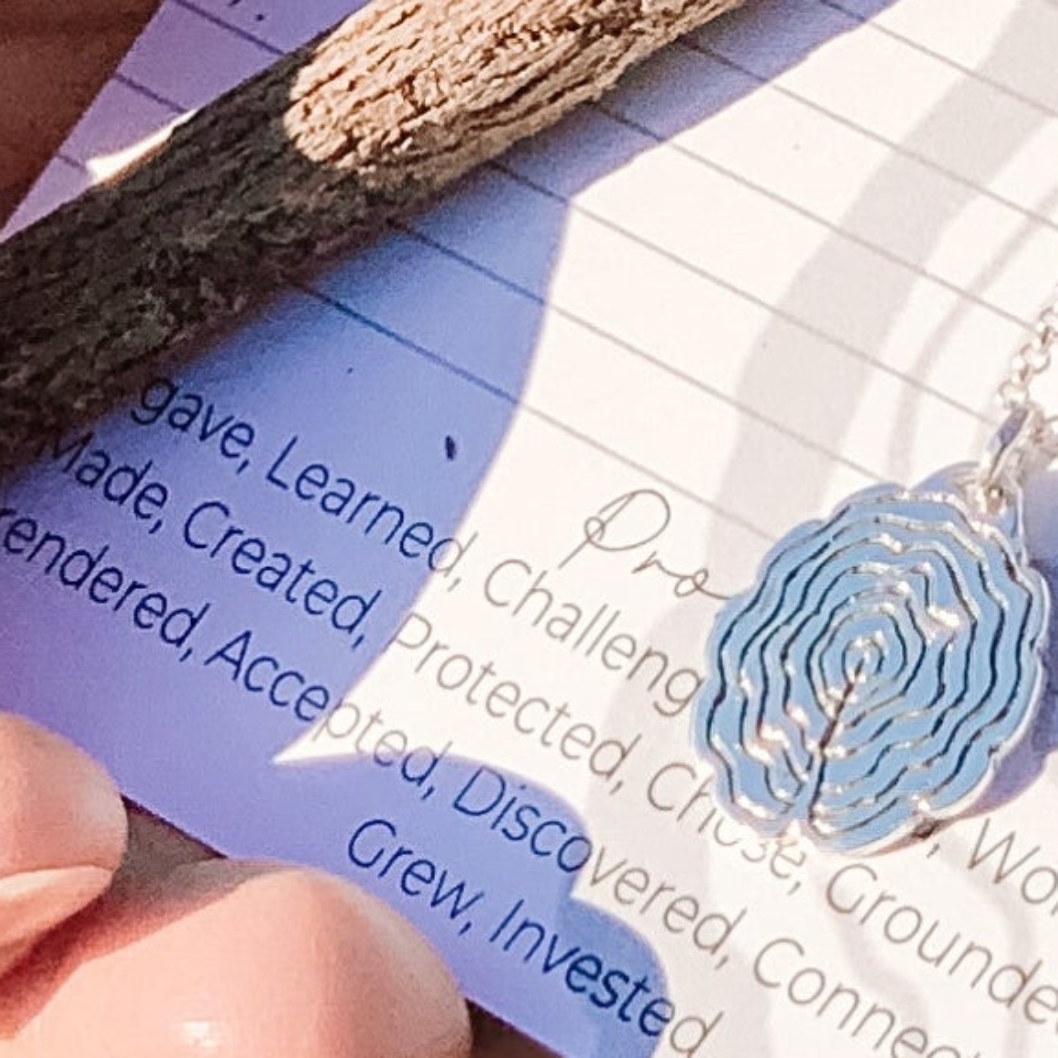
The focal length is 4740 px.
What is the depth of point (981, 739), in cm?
23.5
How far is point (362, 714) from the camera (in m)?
0.245
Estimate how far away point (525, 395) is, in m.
0.248
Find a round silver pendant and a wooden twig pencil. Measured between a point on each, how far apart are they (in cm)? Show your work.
Round silver pendant: pixel (875, 670), depth: about 23.6 cm
Wooden twig pencil: pixel (439, 76), depth: about 24.8 cm
Difference across the image: about 3.7 cm
Depth difference = 24.8 - 23.6 = 1.2 cm
Total distance = sqrt(difference across the image^2 + depth difference^2) = sqrt(3.7^2 + 1.2^2) = 3.9 cm
